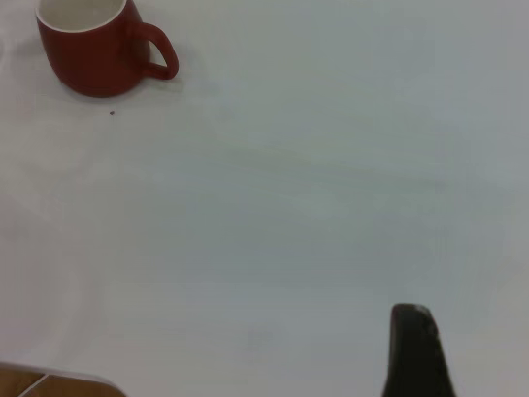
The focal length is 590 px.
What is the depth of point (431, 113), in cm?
58.4
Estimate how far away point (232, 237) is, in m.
0.511
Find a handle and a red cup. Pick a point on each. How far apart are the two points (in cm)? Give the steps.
Handle: pixel (141, 30), depth: about 53.7 cm
Red cup: pixel (93, 32), depth: about 50.8 cm
Gap across the image: about 3.4 cm
Depth gap = 53.7 - 50.8 = 2.9 cm
Total distance = sqrt(gap across the image^2 + depth gap^2) = sqrt(3.4^2 + 2.9^2) = 4.5 cm
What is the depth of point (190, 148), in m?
0.558
